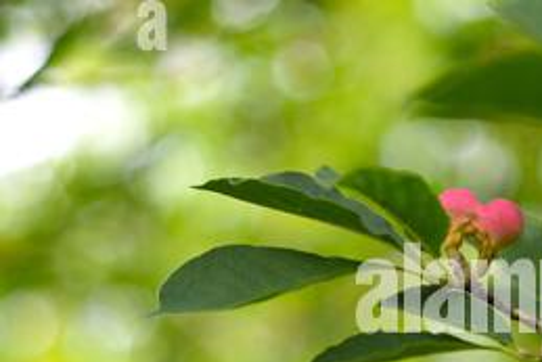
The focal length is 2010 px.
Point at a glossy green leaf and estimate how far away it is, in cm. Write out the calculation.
Location: (306, 201)
Edges: (197, 187), (400, 237)
Size in the image = √((400 − 197)² + (237 − 187)²) = 209 px
True size ≈ 6.6 cm
Distance = focal length × true size ÷ size in the image = 2010 × 6.6 ÷ 209 = 63.5 cm
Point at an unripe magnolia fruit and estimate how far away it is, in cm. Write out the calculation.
Location: (482, 218)
Edges: (438, 199), (522, 233)
Size in the image = √((522 − 438)² + (233 − 199)²) = 91 px
True size ≈ 3.0 cm
Distance = focal length × true size ÷ size in the image = 2010 × 3.0 ÷ 91 = 66.3 cm
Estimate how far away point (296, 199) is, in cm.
63.3
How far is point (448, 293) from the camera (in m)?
0.647
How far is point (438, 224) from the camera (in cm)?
63.7
